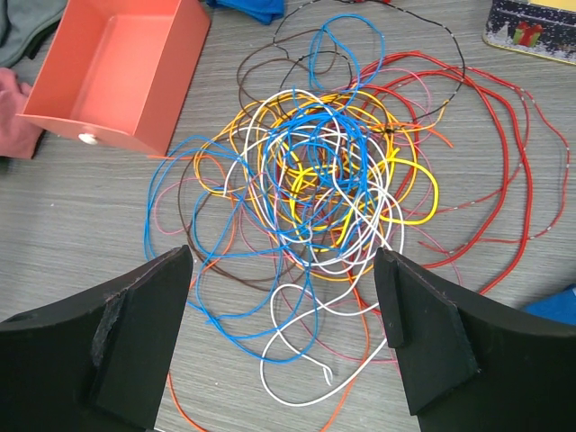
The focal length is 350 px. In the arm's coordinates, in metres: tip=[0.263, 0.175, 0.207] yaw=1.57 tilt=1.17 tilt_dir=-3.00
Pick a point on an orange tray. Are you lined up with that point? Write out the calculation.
Orange tray: pixel (111, 87)
Going straight down, the gripper lands at: (352, 288)
Error right in the picture ≈ -0.312 m
Error up in the picture ≈ 0.272 m
Picture right, in the arm's axes = (cos(yaw), sin(yaw)) = (cos(1.57), sin(1.57)) = (0.001, 1.000)
Picture up, in the arm's axes = (-sin(yaw), cos(yaw)) = (-1.000, 0.001)
Move = error right × picture right + error up × picture up = -0.312 × (0.001, 1.000) + 0.272 × (-1.000, 0.001) = (-0.272, -0.312) m
New position = tip + move = (0.263, 0.175) + (-0.272, -0.312) = (-0.009, -0.137) m
Length of the move = √((-0.272)² + (-0.312)²) = 0.414 m
Lined up (within 0.02 m)? 0.414 ≥ 0.02, so no
